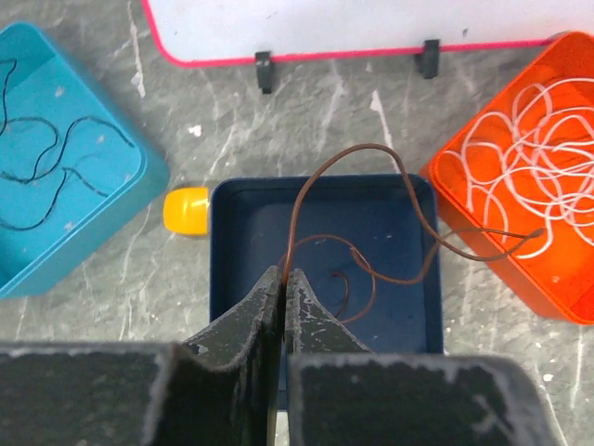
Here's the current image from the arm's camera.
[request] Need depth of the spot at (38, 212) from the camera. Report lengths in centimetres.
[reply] 39.0 centimetres
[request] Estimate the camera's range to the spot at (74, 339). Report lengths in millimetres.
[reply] 376 millimetres
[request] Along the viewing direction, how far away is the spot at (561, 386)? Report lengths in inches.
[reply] 13.8 inches
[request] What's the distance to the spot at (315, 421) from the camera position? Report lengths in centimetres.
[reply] 3.0 centimetres
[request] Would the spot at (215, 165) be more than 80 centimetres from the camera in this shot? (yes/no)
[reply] No
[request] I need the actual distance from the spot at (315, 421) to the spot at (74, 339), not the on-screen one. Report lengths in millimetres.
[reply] 415 millimetres
